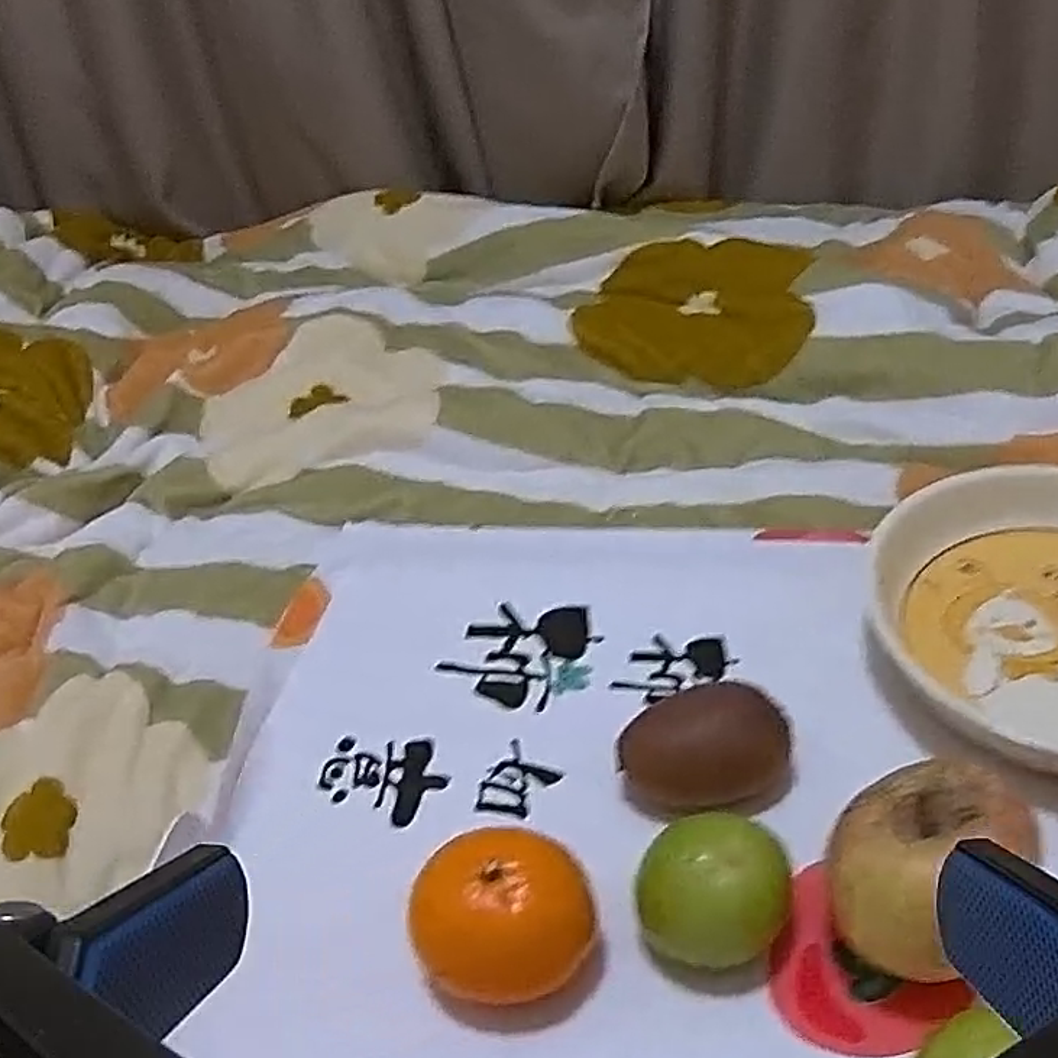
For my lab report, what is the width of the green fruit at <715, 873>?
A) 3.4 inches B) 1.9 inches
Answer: B) 1.9 inches
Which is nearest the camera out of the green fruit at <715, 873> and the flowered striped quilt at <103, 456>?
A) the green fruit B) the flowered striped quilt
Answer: A) the green fruit
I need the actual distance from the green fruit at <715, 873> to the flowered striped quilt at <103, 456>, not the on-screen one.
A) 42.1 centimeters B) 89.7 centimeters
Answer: B) 89.7 centimeters
